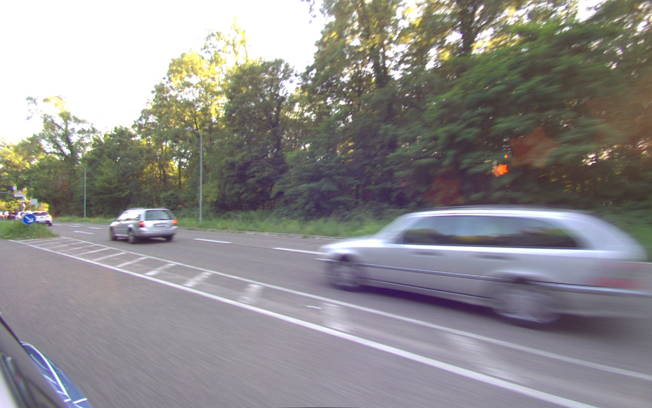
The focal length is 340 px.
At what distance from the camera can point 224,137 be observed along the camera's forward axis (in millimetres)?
38518

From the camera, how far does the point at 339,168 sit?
76.4 ft

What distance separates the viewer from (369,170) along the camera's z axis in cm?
2246

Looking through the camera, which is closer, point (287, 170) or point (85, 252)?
point (85, 252)

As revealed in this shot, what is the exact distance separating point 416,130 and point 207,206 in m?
22.8

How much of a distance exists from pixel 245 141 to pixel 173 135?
853 centimetres

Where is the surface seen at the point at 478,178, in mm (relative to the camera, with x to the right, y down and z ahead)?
(8126, -1216, 17461)

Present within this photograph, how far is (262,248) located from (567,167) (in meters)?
16.6

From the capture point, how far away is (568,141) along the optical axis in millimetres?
13377

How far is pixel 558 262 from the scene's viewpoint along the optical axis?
3.71m

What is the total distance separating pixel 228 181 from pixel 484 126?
22.8 m

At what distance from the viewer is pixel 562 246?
4476 millimetres

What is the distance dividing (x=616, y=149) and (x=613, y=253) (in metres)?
14.8

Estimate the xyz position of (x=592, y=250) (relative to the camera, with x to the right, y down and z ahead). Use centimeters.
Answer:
(285, 49, 356)

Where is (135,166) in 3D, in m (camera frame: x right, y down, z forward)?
(-26.31, -4.97, 48.08)

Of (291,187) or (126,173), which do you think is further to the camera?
(126,173)

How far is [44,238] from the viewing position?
711 inches

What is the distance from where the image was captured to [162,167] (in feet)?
190

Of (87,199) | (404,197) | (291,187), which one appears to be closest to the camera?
(404,197)

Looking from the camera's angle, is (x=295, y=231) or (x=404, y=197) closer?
(x=295, y=231)

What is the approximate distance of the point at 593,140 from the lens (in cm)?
1264

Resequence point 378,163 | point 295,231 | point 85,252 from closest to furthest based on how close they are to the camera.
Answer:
point 85,252 < point 295,231 < point 378,163

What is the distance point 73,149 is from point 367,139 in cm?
5746
